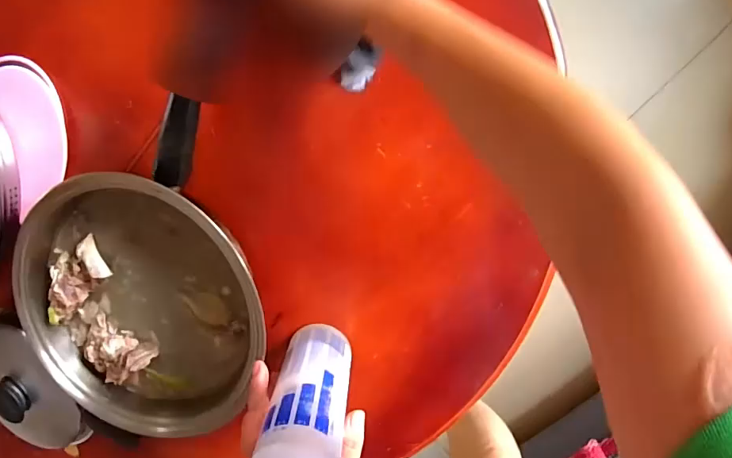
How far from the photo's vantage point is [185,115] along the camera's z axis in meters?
0.351

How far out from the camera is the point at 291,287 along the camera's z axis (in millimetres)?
480

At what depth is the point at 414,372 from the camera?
1.619 feet

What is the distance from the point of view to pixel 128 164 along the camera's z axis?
17.20 inches

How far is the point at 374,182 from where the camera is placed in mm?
431

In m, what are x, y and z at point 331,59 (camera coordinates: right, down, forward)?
(-0.029, -0.146, 0.399)

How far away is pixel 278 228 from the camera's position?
18.18 inches

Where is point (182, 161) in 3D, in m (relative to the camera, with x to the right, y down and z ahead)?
(-0.148, -0.056, 0.372)

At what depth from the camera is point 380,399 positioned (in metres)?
0.510

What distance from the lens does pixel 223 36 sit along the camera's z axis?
0.402 metres

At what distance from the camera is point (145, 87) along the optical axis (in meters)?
0.420
